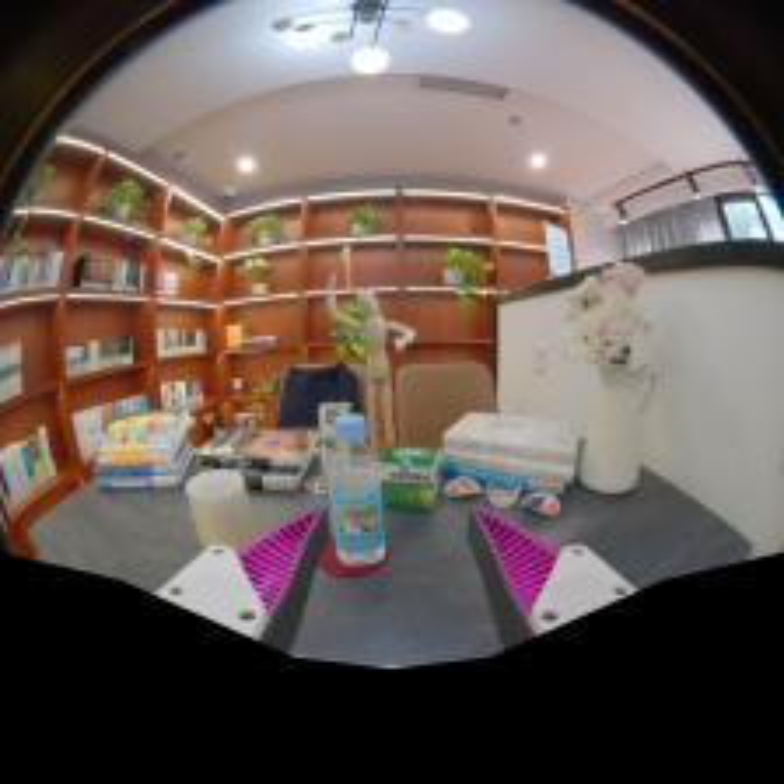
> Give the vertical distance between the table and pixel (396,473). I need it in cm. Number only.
6.0
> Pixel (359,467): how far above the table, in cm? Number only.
14.0
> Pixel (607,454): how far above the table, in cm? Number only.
7.4
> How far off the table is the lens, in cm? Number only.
25.4
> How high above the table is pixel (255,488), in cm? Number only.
0.0
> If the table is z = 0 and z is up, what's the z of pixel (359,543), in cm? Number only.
5.6
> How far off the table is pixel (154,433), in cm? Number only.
8.6
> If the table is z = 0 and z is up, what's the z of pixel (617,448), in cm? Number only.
8.6
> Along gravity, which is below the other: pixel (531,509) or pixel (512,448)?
pixel (531,509)
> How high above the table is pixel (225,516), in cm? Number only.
6.2
